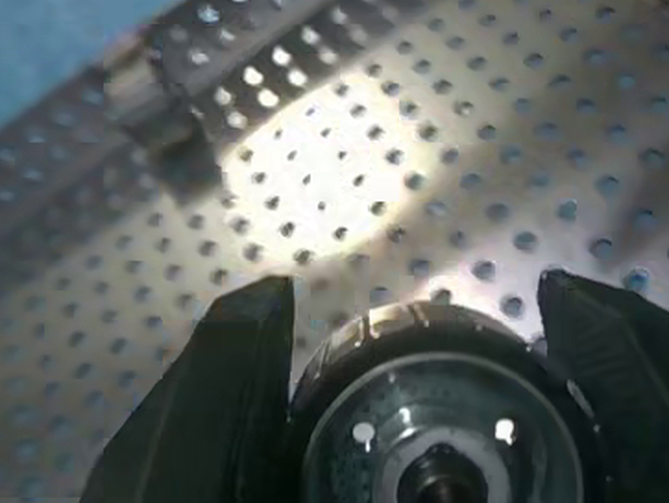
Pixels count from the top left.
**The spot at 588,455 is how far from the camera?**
I'd estimate 0.079 meters.

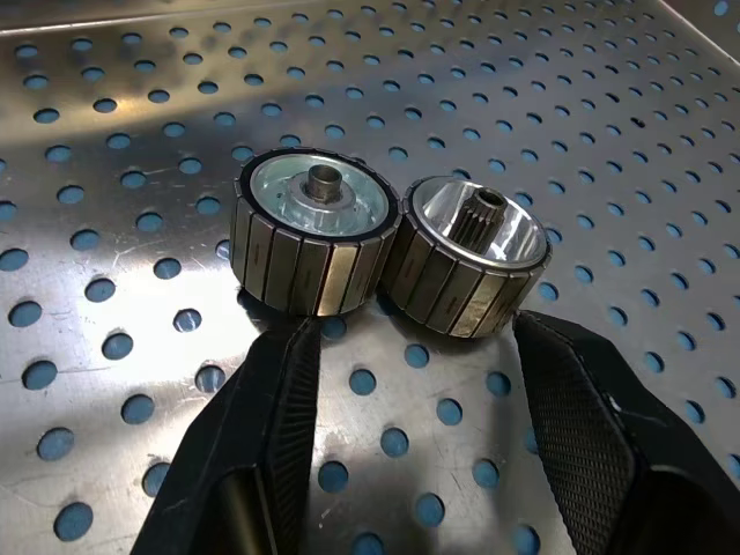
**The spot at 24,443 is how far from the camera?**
I'd estimate 0.084 meters.

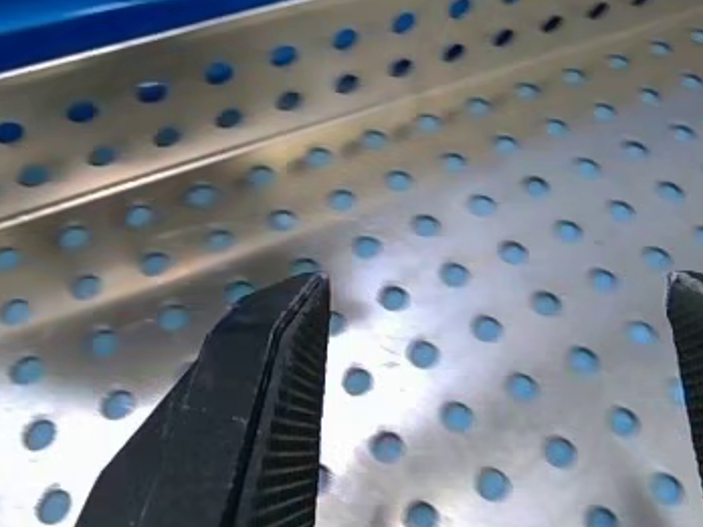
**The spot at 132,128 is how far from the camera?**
I'd estimate 0.176 meters.

